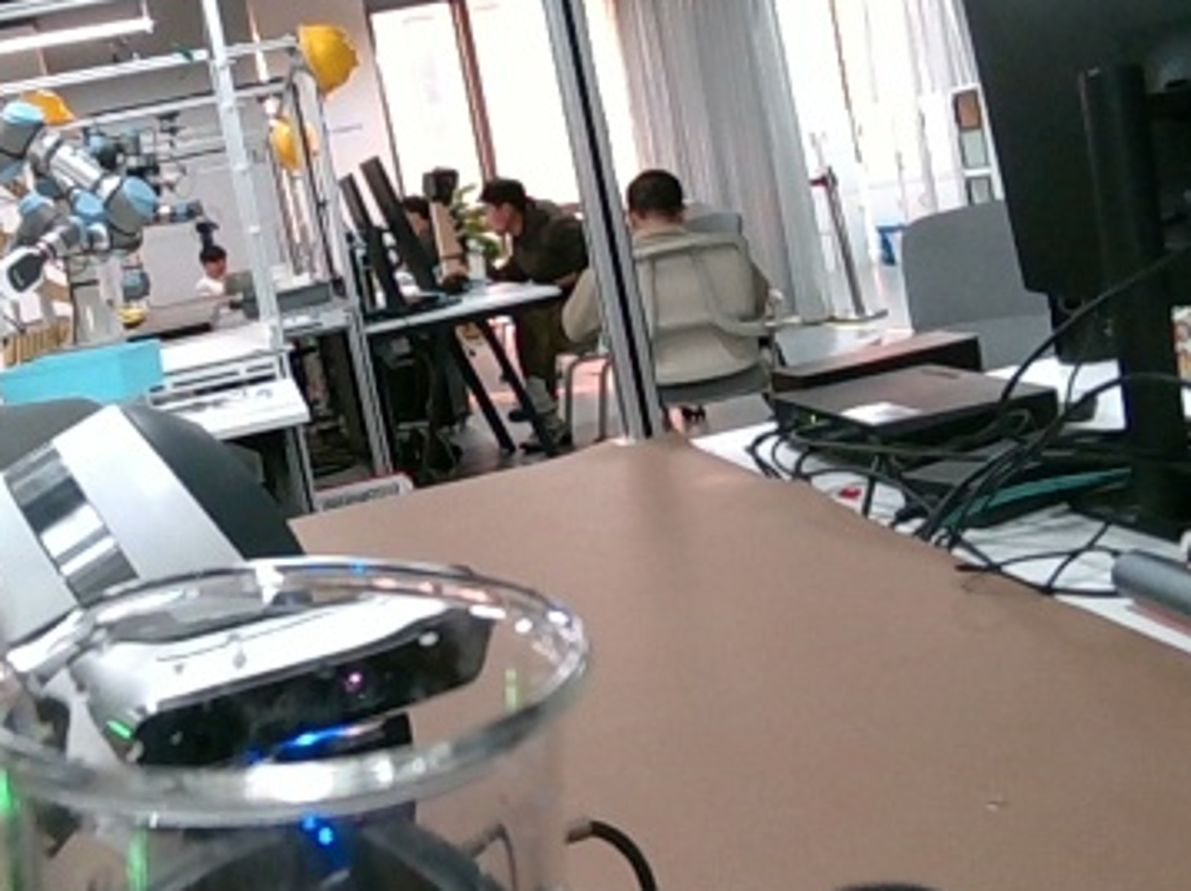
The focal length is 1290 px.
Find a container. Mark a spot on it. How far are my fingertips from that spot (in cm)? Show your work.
Where the fingertips would meet: at (338, 823), depth ~ 16.4 cm
Container: at (277, 812), depth ~ 9.5 cm
Ahead = object depth - fingertip depth = 9.5 - 16.4 = -6.9 cm
Right of the fingertips ~ 0.0 cm
Down from the fingertips ~ -2.6 cm
Straight-line distance = sqrt(ahead**2 + right**2 + down**2) = sqrt((-6.9)**2 + 0.0**2 + (-2.6)**2) = 7.4 cm
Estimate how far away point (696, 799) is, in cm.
64.7
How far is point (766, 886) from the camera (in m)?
0.558
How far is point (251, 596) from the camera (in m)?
0.133
